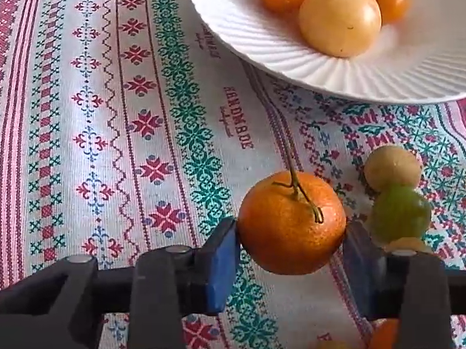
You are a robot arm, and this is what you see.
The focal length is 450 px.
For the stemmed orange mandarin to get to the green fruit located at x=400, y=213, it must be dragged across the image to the right.
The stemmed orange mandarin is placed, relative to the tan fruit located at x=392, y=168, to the left in this shot.
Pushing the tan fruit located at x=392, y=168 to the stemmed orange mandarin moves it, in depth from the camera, closer
